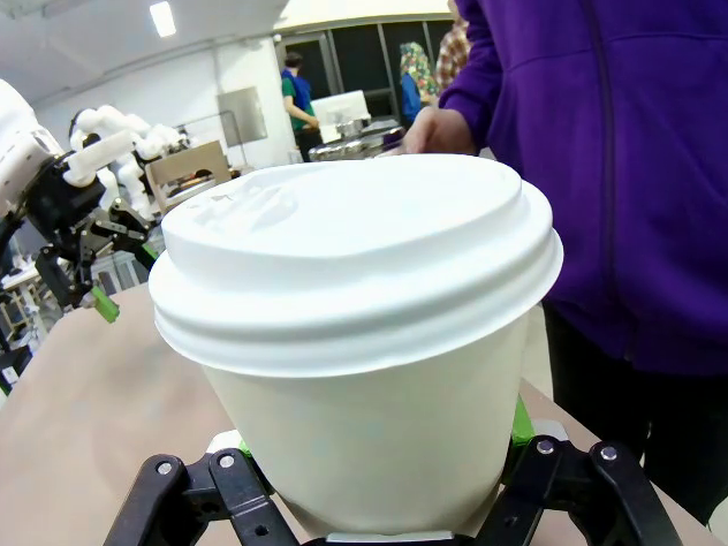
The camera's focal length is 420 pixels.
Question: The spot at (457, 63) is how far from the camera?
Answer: The spot at (457, 63) appears at a camera distance of 207.6 centimetres.

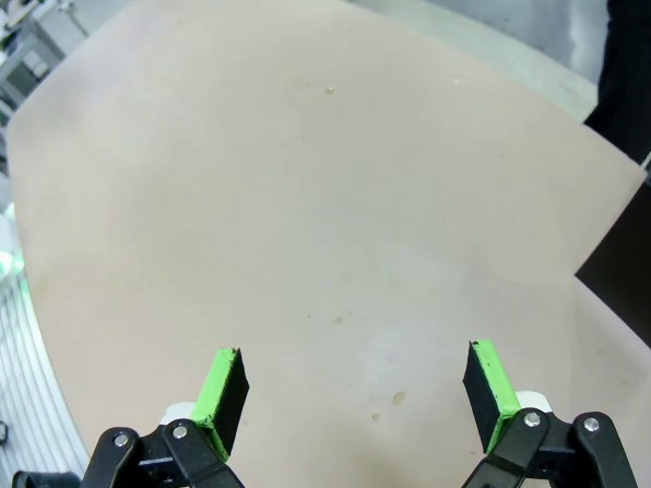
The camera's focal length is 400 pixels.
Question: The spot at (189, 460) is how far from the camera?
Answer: The spot at (189, 460) appears at a camera distance of 7.7 centimetres.

